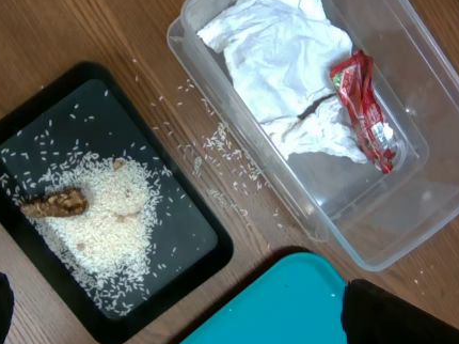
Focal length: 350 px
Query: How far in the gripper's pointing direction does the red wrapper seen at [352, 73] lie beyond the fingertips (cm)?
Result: 31.9
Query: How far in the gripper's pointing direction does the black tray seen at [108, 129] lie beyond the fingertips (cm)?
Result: 30.8
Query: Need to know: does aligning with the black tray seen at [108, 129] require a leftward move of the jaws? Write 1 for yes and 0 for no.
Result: 1
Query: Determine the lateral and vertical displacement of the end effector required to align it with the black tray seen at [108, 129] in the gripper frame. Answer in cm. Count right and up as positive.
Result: [-8.4, -6.1]
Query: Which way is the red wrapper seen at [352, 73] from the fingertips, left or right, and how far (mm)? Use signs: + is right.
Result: +190
